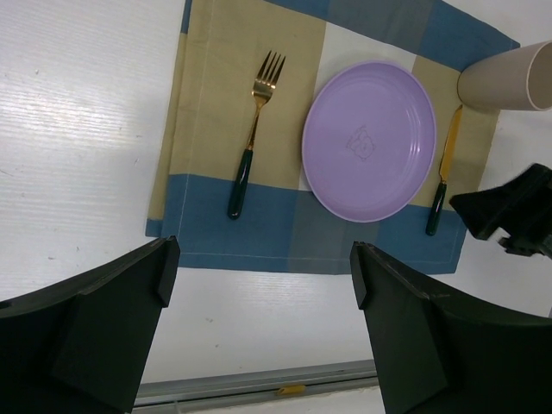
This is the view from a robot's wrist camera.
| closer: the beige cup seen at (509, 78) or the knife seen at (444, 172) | beige cup |
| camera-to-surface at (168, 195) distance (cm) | 37.2 |
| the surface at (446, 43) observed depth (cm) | 45.1 |
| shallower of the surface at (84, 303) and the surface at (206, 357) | surface at (84, 303) |
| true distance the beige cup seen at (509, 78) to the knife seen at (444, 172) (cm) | 14.7 |
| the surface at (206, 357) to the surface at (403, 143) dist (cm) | 38.7 |
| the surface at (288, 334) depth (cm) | 47.4 |
